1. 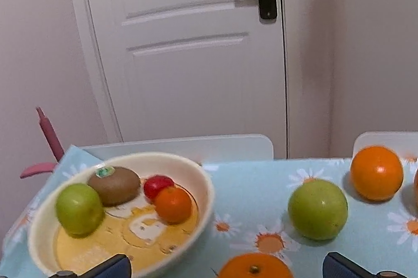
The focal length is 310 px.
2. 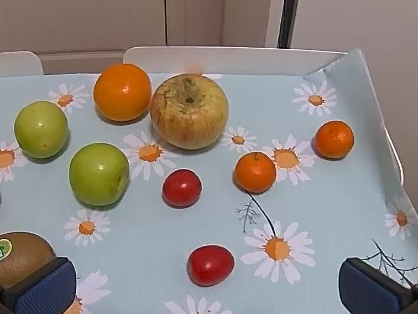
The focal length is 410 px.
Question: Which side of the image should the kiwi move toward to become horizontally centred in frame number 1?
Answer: right

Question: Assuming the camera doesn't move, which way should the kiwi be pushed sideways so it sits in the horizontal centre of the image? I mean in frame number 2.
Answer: right

